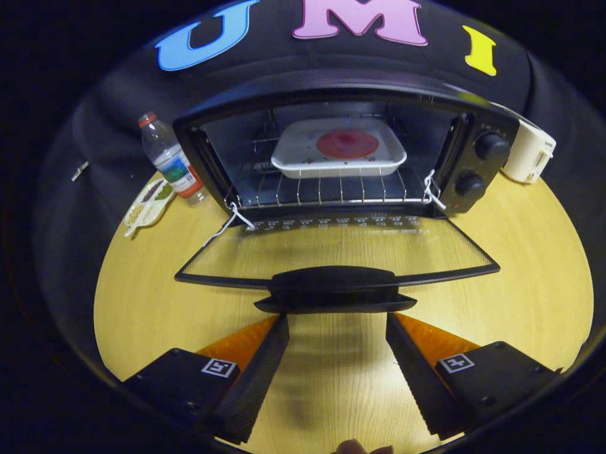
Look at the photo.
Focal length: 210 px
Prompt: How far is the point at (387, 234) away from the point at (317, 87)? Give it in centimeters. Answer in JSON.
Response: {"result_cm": 19.5}

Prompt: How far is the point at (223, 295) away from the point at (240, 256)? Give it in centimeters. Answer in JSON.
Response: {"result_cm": 6.2}

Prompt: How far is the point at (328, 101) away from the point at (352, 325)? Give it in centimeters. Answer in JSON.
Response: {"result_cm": 23.0}

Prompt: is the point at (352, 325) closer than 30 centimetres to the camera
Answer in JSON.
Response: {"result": true}

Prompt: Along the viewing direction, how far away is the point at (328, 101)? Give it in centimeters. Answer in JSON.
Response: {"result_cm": 12.7}

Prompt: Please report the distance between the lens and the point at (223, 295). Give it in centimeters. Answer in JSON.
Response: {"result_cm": 23.1}

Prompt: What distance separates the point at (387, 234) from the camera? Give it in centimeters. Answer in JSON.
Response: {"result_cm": 23.2}

